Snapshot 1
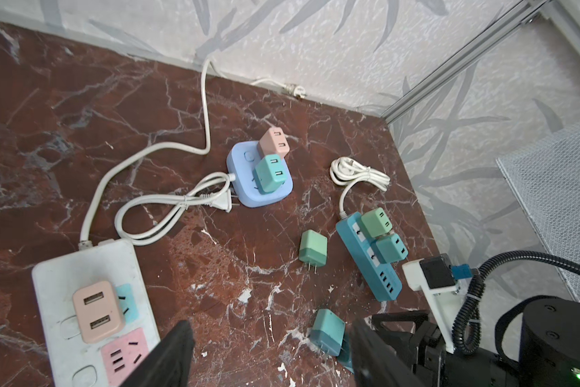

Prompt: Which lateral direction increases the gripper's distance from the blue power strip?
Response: left

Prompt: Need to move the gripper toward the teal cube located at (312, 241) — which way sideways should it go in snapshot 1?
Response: right

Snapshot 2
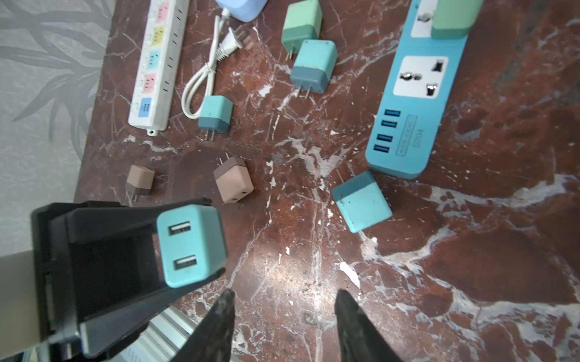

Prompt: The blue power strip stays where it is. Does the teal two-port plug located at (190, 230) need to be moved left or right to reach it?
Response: right

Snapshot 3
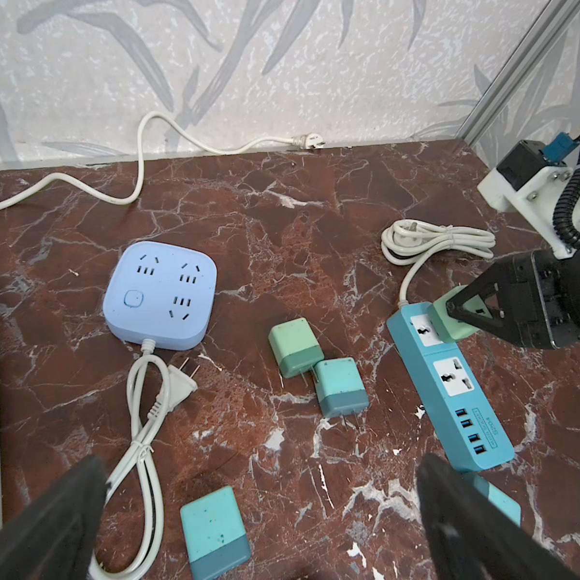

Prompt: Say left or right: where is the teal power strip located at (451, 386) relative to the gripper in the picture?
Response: right

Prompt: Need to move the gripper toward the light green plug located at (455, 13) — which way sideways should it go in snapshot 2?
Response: right

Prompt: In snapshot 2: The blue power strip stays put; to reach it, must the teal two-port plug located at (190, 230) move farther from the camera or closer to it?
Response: farther

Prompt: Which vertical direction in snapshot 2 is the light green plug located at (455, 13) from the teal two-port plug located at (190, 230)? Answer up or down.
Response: up

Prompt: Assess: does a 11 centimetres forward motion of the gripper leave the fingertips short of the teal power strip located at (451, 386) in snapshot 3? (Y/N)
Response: Y

